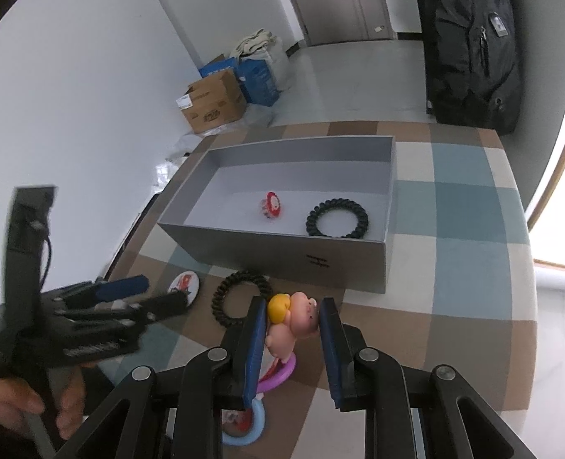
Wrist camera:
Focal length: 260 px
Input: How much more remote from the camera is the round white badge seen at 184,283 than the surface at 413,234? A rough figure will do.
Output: 0.04 metres
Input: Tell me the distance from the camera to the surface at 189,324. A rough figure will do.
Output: 0.20 metres
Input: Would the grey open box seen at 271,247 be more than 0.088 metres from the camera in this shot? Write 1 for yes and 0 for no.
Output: 1
